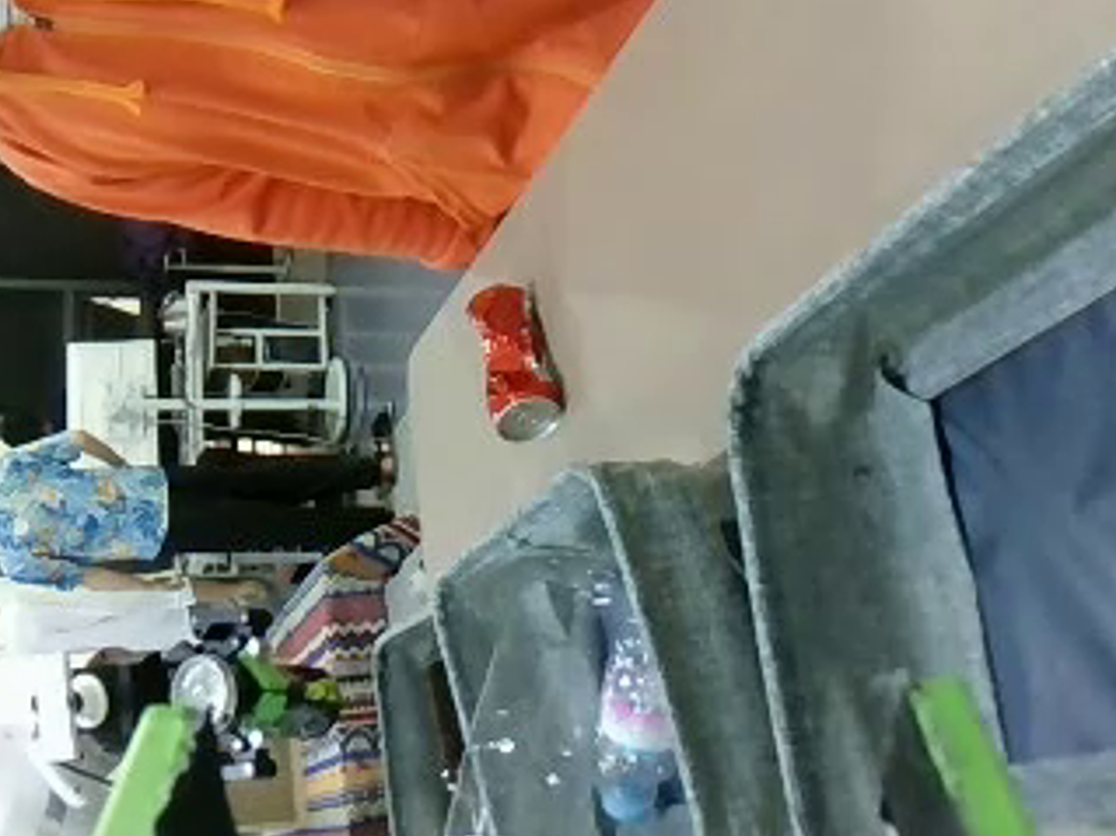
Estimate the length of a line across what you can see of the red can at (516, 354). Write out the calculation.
Real size ≈ 12.6 cm
Edge pixels: (503, 284), (532, 438)
Apparent size = √((532 − 503)² + (438 − 284)²) = 157 px
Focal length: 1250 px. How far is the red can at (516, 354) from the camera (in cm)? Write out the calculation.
Distance from the camera = focal length × real size ÷ apparent size = 1250 × 12.6 ÷ 157 = 100.3 cm
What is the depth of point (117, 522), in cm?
403.8
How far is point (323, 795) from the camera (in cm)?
241.5
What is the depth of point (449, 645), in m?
0.83
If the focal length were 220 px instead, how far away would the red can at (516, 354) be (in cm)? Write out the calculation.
Distance from the camera = focal length × real size ÷ apparent size = 220 × 12.6 ÷ 157 = 17.7 cm
